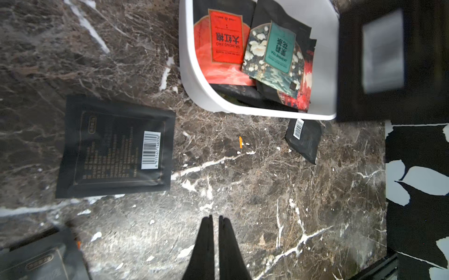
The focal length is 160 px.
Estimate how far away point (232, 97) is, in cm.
17.0
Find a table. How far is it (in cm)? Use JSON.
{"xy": [243, 193], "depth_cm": 21.6}
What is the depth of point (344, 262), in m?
0.347
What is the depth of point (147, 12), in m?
0.165
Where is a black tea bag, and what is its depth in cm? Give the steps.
Location: (114, 148)
Edges: (112, 194), (123, 101)
Apparent span = √((123 - 112)² + (194 - 101)²) = 94 px
True span ≈ 8.1 cm
Distance from the camera = focal length × true span / apparent span = 160 × 8.1 / 94 = 13.8 cm
